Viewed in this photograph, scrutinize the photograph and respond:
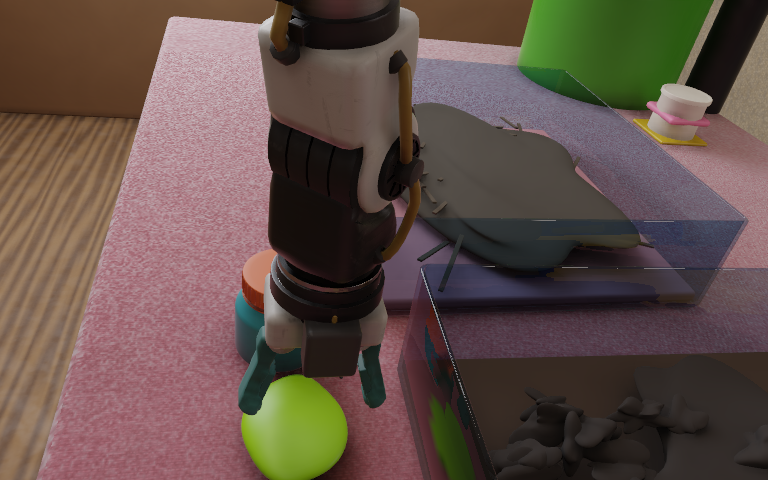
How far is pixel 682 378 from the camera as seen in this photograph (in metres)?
0.54

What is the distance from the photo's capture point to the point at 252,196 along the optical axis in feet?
2.63

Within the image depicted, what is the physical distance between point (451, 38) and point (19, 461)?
222.8 centimetres

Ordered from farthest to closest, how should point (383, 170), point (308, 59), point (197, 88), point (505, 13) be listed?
point (505, 13) → point (197, 88) → point (383, 170) → point (308, 59)

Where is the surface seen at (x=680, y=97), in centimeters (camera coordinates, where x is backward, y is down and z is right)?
(-114.3, -27.5, 57.2)

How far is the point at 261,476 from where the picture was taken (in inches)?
18.48

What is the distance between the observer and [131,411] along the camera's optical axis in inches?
19.70

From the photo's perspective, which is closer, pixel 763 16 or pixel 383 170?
pixel 383 170

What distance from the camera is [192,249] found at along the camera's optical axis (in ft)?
2.26

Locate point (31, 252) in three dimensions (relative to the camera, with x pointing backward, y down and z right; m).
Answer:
(-1.777, 0.038, -1.057)

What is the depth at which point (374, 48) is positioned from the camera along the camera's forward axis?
248 mm

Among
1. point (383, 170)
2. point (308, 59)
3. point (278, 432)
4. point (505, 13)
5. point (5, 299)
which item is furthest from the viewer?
point (505, 13)

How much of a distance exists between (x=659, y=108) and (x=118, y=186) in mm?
1781

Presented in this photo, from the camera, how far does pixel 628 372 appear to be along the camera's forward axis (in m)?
0.60

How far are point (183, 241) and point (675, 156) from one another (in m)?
0.92

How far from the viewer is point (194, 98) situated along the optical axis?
40.51 inches

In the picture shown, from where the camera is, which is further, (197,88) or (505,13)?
(505,13)

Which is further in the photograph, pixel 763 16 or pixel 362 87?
pixel 763 16

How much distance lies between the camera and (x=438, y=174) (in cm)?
81.4

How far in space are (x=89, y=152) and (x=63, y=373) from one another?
1.14 m

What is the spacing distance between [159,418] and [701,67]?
1.35 meters

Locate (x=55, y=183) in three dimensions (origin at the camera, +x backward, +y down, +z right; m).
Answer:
(-2.090, -0.199, -1.159)

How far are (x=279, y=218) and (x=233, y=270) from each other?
14.55 inches
